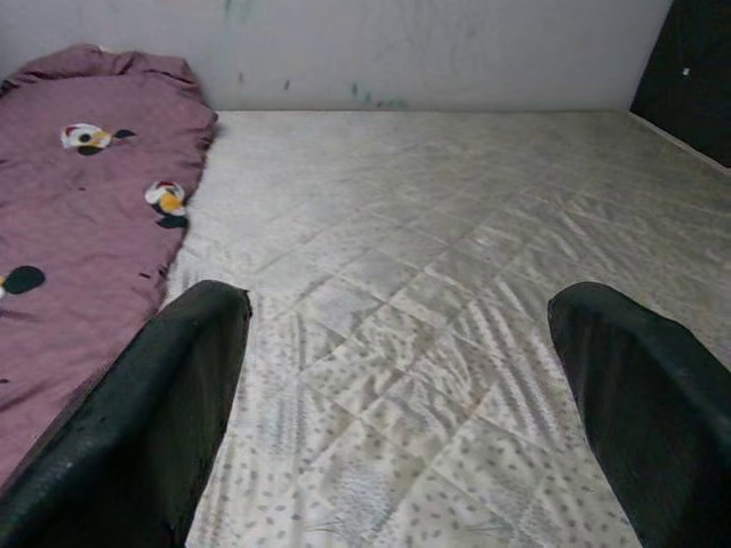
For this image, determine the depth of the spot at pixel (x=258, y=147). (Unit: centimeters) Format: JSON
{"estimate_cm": 105.7}
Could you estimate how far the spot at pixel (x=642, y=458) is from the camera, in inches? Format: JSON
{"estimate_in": 2.9}
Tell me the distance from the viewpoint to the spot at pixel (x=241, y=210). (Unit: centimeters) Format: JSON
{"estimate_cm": 84.9}
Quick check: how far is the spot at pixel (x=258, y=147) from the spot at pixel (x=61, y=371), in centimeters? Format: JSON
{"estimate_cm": 67.3}
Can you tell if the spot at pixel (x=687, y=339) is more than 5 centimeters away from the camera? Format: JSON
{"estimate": true}
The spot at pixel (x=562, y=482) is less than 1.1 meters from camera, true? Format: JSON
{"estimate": true}
